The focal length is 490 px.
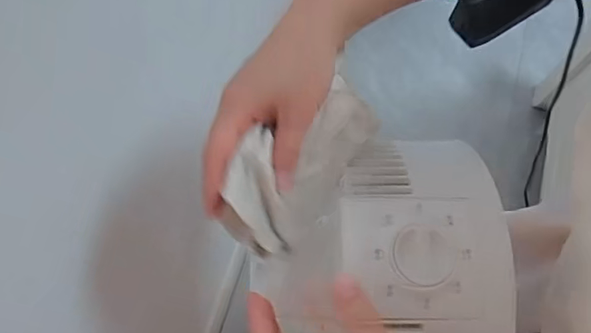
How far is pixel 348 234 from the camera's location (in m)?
0.339

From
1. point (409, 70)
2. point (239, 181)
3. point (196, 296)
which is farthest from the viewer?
point (409, 70)

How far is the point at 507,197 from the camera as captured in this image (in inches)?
57.64

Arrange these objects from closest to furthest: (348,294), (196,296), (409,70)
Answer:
(348,294), (196,296), (409,70)

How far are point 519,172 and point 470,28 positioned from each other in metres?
1.254

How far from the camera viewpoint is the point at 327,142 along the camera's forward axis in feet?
1.155

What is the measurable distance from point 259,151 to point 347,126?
2.89 inches

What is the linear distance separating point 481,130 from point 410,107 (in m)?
0.219

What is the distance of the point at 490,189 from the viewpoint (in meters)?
0.363

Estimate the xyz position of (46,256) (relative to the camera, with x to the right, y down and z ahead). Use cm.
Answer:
(-74.9, 27.1, 148.3)

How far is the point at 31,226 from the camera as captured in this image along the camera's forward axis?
1.475m

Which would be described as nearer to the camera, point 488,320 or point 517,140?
point 488,320

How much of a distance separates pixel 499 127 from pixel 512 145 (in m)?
0.067

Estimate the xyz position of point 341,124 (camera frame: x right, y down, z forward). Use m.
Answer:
(0.034, -0.031, 0.358)

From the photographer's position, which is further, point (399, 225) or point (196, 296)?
point (196, 296)

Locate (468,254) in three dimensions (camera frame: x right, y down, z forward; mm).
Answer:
(118, 60, 335)

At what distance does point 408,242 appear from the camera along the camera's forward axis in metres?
0.336

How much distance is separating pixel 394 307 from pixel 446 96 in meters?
1.164

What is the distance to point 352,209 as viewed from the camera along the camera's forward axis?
0.347 m

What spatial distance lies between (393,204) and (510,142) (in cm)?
121.7

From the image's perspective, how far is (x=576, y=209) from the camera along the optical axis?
35.7 cm

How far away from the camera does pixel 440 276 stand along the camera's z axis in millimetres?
330

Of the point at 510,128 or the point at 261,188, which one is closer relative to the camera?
the point at 261,188
